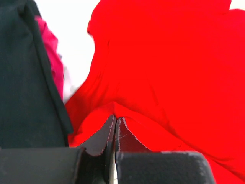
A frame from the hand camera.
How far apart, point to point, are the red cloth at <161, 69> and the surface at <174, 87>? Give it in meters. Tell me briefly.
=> approx 0.047 m
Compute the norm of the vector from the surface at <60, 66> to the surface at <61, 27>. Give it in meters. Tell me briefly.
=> approx 0.070 m
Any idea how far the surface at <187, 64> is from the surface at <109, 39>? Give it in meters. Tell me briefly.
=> I'd say 0.158 m.
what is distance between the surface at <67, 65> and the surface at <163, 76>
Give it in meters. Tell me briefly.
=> 0.183 m
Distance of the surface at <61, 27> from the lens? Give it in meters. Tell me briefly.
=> About 0.263 m from the camera.
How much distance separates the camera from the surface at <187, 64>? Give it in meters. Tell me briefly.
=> It's 0.294 m away.
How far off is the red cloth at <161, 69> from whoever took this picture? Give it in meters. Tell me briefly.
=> The depth is 0.289 m.
